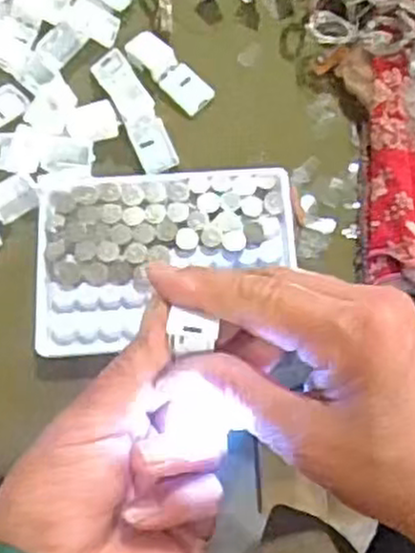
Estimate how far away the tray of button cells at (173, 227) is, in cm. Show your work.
Edges: (36, 261), (297, 261)
Actual size ≈ 13.2 cm
Size in the image = 297 - 36 = 261 px
Focal length ≈ 750 px
Distance = focal length × actual size / size in the image = 750 × 13.2 / 261 = 37.9 cm
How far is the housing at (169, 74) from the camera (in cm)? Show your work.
Edges: (132, 38), (204, 107)
Actual size ≈ 5.6 cm
Size in the image = √((204 - 132)² + (107 - 38)²) = 100 px
Distance = focal length × actual size / size in the image = 750 × 5.6 / 100 = 42.0 cm
